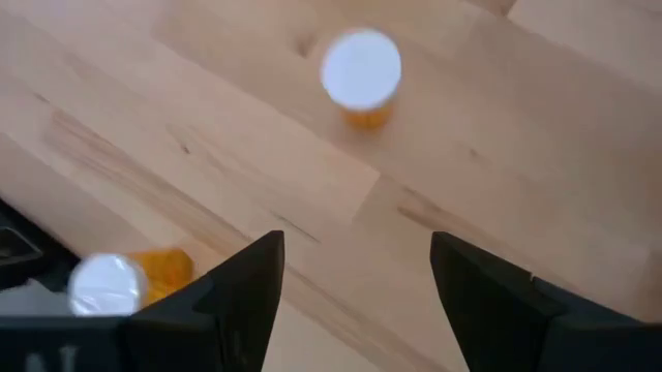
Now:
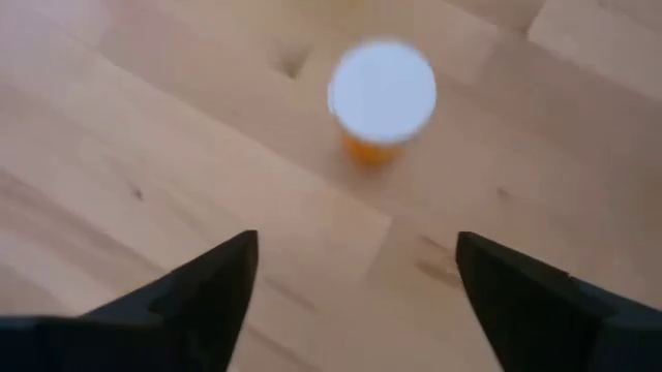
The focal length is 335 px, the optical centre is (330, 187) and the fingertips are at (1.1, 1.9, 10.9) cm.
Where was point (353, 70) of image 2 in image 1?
[340, 56]
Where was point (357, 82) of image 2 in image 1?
[342, 65]
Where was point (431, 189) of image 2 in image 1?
[414, 149]
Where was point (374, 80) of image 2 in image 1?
[355, 63]
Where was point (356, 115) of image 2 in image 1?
[342, 89]
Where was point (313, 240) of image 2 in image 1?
[318, 189]
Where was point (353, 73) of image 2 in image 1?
[340, 58]
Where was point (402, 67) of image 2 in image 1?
[376, 53]
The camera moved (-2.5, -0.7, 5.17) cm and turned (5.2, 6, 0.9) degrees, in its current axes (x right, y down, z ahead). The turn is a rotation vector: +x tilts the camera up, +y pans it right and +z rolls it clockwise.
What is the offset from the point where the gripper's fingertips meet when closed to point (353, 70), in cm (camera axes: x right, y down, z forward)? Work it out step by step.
In image 1: (340, 56)
Lens distortion: small
Without the rotation = (340, 56) rotated by (-5.2, -6, -0.9) degrees = (303, 90)
Disparity in x = 303 - 353 = -50 px
Pixels from centre = 303 - 330 = -27 px
Depth = (focal length * move right - pixels from centre * move ahead) / disparity = (335 * (-2.5) - (-27) * 5.17) / (-50) = (-837.5 - (-139.59)) / (-50) = -697.91 / (-50) = 14.0 cm
Right of the camera = (x - centre x) * depth / focal length = (353 - 330) * 14.0 / 335 = 1.0 cm
Down from the camera = (y - centre y) * depth / focal length = (70 - 187) * 14.0 / 335 = -4.9 cm
Offset = (right, down, depth) - fingertips = (1.0, -4.9, 14.0) - (1.1, 1.9, 10.9) = (-0.1, -6.8, 3.1) cm
Between the fingers? no
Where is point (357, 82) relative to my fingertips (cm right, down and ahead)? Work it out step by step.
In image 1: (342, 65)
Lens distortion: small
Without the rotation = (342, 65) rotated by (-5.2, -6, -0.9) degrees = (305, 98)
Disparity in x = 305 - 357 = -52 px
Pixels from centre = 305 - 330 = -25 px
Depth = (focal length * move right - pixels from centre * move ahead) / disparity = (335 * (-2.5) - (-25) * 5.17) / (-52) = (-837.5 - (-129.25)) / (-52) = -708.25 / (-52) = 13.6 cm
Right of the camera = (x - centre x) * depth / focal length = (357 - 330) * 13.6 / 335 = 1.1 cm
Down from the camera = (y - centre y) * depth / focal length = (82 - 187) * 13.6 / 335 = -4.3 cm
Offset = (right, down, depth) - fingertips = (1.1, -4.3, 13.6) - (1.1, 1.9, 10.9) = (0.0, -6.2, 2.7) cm
Between the fingers? no
